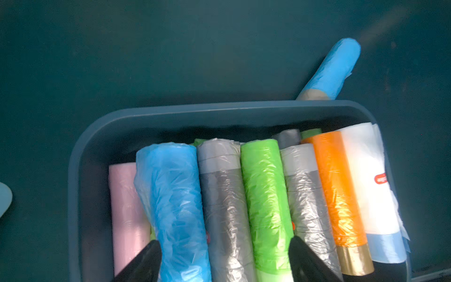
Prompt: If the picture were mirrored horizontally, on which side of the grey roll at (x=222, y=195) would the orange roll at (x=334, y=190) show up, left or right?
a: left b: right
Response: a

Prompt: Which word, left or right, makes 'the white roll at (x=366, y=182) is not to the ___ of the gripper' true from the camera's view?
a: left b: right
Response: a

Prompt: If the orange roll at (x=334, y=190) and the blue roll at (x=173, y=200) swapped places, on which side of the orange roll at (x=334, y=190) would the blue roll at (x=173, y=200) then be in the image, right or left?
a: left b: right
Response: b

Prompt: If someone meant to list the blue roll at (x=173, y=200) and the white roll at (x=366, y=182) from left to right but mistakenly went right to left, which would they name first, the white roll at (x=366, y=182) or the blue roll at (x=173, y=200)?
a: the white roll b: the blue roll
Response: a

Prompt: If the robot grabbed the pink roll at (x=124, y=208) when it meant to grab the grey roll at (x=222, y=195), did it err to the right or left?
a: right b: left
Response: b

